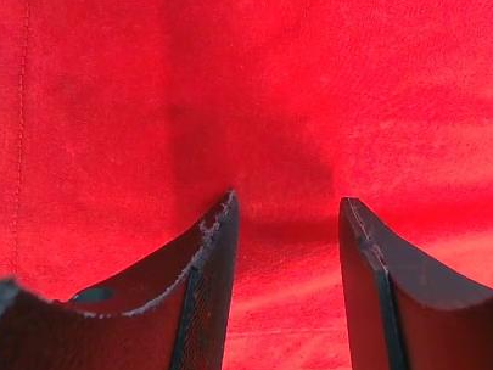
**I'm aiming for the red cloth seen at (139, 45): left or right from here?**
Left.

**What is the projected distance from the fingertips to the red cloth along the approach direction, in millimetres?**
18 mm.

